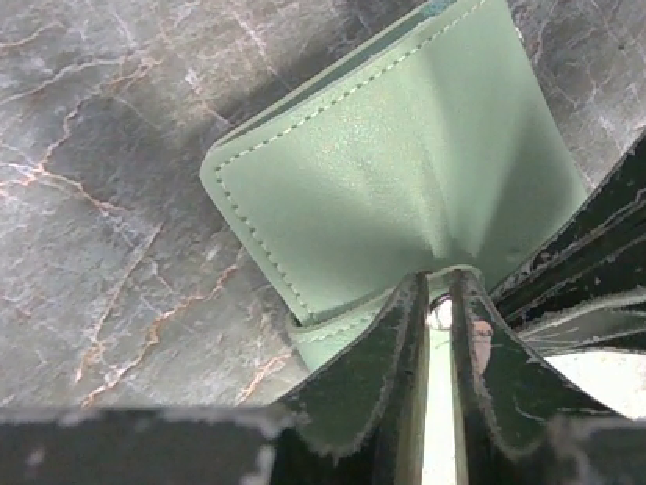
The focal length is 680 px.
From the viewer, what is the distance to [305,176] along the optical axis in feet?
0.457

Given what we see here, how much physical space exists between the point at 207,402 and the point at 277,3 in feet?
0.291

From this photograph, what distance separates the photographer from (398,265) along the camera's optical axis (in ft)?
0.498

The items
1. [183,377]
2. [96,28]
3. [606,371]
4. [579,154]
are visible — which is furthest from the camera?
[606,371]

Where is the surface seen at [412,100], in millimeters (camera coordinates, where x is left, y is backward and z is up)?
(-19, -142, 30)

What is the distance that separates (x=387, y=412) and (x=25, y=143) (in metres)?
0.090

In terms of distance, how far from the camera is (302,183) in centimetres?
14.0

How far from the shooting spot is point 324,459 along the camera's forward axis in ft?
0.139

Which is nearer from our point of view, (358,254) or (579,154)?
(358,254)

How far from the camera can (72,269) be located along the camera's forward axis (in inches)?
5.60

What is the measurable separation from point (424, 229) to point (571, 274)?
0.117 ft

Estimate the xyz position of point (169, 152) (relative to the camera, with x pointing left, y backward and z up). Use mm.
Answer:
(30, -141, 18)

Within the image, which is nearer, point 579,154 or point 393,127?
point 393,127

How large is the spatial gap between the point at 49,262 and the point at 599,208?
106 mm

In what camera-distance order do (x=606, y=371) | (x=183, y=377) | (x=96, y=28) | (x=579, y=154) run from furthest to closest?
(x=606, y=371) → (x=579, y=154) → (x=183, y=377) → (x=96, y=28)

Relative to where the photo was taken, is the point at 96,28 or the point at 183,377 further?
the point at 183,377

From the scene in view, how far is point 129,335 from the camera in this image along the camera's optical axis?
150 mm

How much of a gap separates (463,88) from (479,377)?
0.079m

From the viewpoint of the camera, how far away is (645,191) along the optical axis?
0.113 metres

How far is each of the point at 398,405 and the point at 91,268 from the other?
3.33 inches

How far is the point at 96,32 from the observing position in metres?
0.130

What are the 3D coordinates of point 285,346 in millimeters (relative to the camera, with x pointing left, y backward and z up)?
(8, -164, -24)

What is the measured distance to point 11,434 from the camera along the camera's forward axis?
0.122 feet
